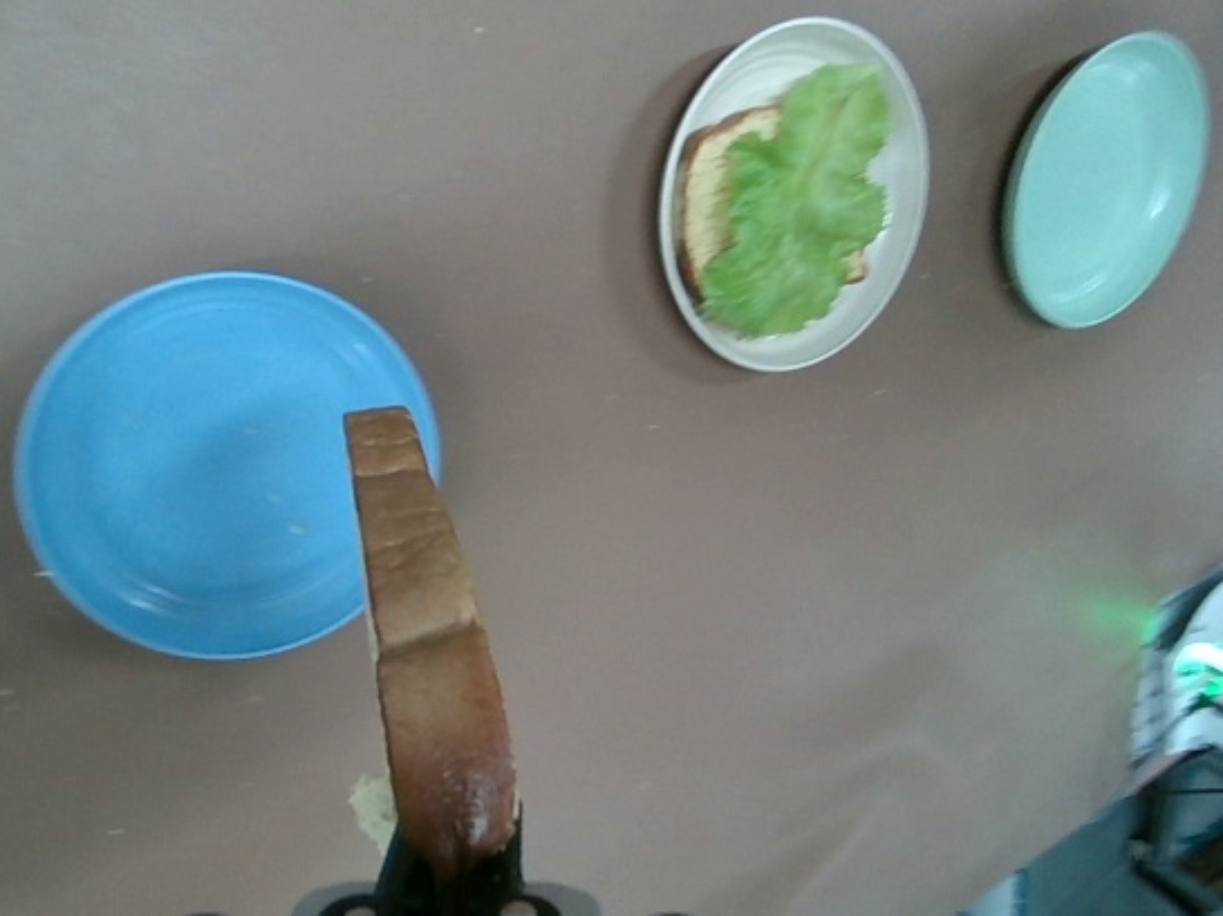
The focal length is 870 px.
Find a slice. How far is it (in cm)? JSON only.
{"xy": [440, 688], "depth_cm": 13.7}
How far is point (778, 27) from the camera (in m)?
0.465
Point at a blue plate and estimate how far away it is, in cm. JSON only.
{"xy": [180, 458], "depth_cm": 42.9}
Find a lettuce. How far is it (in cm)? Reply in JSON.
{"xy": [803, 200], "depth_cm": 49.5}
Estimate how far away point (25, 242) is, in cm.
37.6
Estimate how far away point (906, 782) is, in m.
0.808
